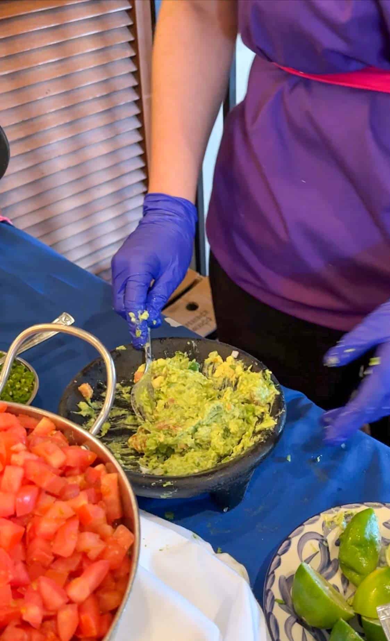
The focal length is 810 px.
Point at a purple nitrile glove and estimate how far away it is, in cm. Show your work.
Location: (152, 261)
Endpoints: (133, 345), (176, 197)
Span in pixels = √((176 − 133)² + (345 − 197)²) = 154 px
Real span ≈ 17.9 cm
Distance from the camera = focal length × real span ÷ span in pixels = 810 × 17.9 ÷ 154 = 94.1 cm
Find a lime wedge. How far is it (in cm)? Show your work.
Location: (360, 546)
Endpoints: (353, 584), (368, 507)
Span in pixels = √((368 − 353)² + (584 − 507)²) = 78 px
Real span ≈ 6.8 cm
Distance from the camera = focal length × real span ÷ span in pixels = 810 × 6.8 ÷ 78 = 70.6 cm
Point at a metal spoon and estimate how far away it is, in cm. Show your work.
Location: (143, 385)
Endpoints: (139, 420), (149, 327)
Span in pixels = √((149 − 139)² + (420 − 327)²) = 94 px
Real span ≈ 9.7 cm
Distance from the camera = focal length × real span ÷ span in pixels = 810 × 9.7 ÷ 94 = 83.6 cm
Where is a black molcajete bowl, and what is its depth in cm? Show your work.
Location: (199, 482)
Endpoints: (97, 360), (251, 475)
Span in pixels = √((251 − 97)² + (475 − 360)²) = 192 px
Real span ≈ 18.1 cm
Distance from the camera = focal length × real span ÷ span in pixels = 810 × 18.1 ÷ 192 = 76.4 cm
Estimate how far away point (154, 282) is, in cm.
93.5
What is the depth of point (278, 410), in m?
0.79
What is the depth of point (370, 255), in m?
0.91
